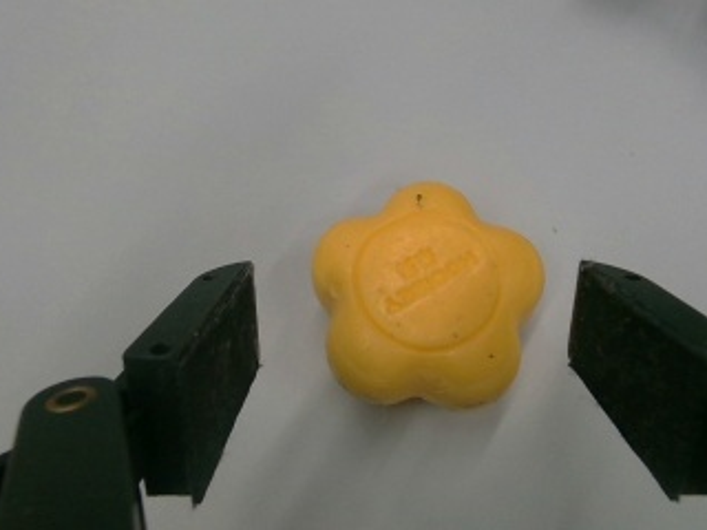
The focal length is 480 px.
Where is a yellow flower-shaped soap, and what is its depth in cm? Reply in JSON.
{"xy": [427, 277], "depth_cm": 12.4}
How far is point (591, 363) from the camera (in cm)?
9.4
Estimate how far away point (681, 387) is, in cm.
7.1
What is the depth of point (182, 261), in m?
0.17
